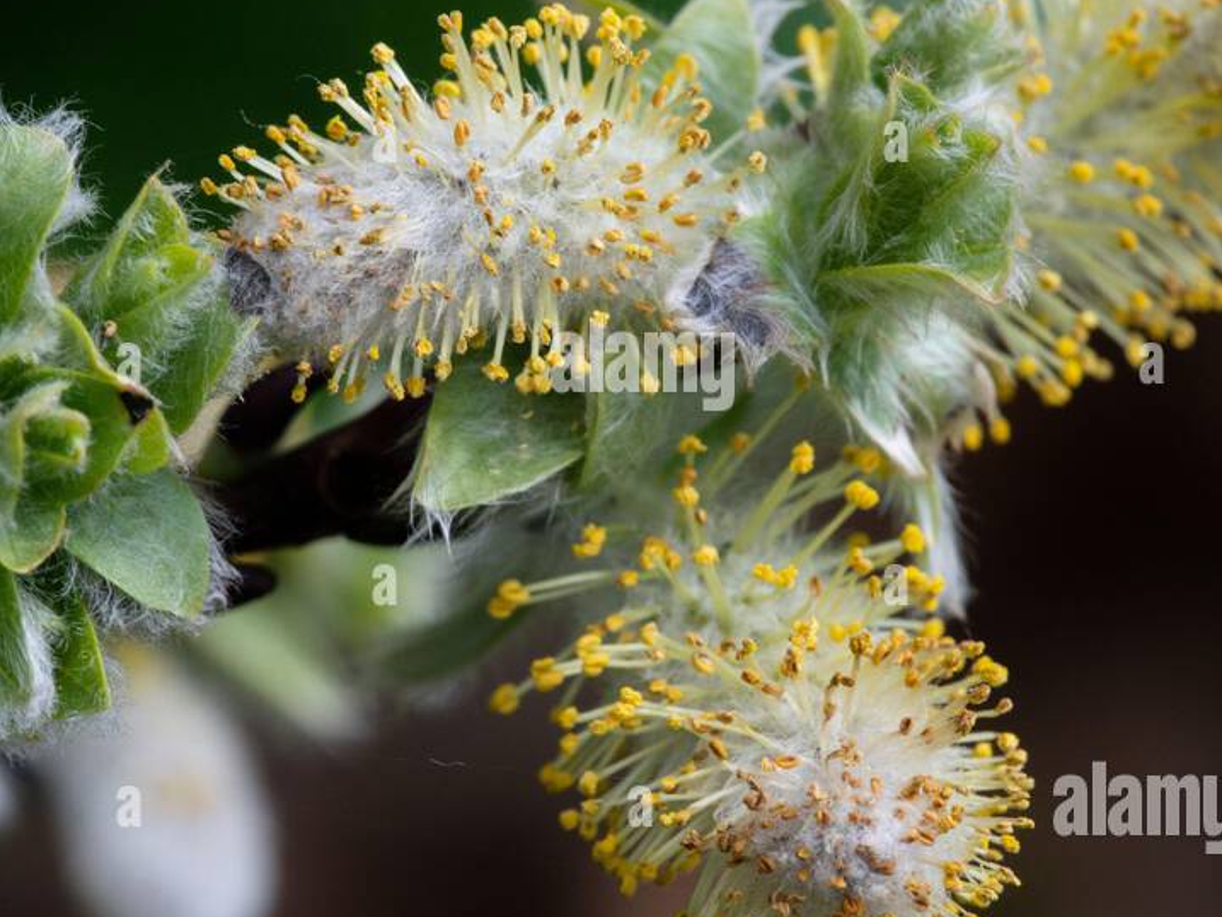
Ignore everything else; how wide is the white fuzzy catkin at (484, 203)?
Answer: 1.7 cm.
Between the white fuzzy flower at (1171, 98) and the young leaf at (14, 219), what's the distance?
[A] 3.1 cm [B] 6.1 cm
Answer: [B]
i need the depth for the white fuzzy flower at (1171, 98)
[A] 24.6 cm [B] 17.0 cm
Answer: [B]
Give me the depth of the young leaf at (14, 219).
[A] 28.8 cm [B] 14.7 cm
Answer: [B]
